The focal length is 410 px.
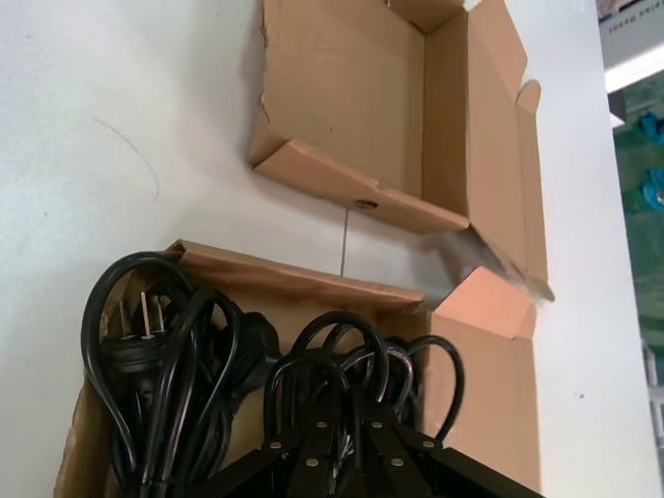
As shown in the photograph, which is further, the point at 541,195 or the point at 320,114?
the point at 541,195

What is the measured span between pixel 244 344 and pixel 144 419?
2.25 inches

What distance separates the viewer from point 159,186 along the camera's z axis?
24.6 cm

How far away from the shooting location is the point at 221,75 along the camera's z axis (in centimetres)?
28.6

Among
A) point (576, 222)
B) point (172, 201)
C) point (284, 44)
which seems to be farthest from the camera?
point (576, 222)

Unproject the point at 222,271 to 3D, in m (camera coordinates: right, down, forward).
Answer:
(-0.060, 0.011, 0.218)

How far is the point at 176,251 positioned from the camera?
0.20 metres

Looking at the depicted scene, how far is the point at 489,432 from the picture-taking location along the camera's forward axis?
0.33 metres

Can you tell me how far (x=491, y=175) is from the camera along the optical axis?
1.316 ft

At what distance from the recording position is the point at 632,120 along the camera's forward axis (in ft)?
8.89

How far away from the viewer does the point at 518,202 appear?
1.528 ft

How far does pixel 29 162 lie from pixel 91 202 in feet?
0.11

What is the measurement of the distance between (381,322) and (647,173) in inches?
119.64

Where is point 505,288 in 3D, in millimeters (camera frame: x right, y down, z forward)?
(141, 31, 332)

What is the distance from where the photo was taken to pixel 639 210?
8.003ft

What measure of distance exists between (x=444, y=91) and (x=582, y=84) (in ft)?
1.46

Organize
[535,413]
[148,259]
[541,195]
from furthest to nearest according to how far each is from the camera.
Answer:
1. [541,195]
2. [535,413]
3. [148,259]

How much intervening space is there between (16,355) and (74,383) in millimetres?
29

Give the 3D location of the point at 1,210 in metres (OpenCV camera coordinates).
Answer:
(-0.165, -0.020, 0.199)

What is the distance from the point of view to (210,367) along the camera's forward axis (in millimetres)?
200

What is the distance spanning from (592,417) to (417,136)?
0.39 m

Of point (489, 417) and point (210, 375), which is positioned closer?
point (210, 375)

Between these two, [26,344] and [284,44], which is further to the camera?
[284,44]
